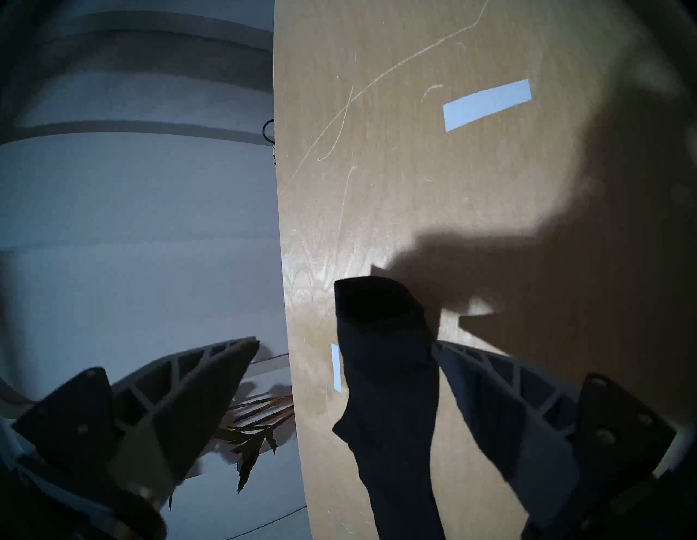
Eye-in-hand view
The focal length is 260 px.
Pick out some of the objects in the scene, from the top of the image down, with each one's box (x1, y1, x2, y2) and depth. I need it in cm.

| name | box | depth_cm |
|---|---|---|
| white tape strip | [443, 79, 532, 132] | 12.2 |
| black sock | [333, 277, 445, 540] | 17.4 |

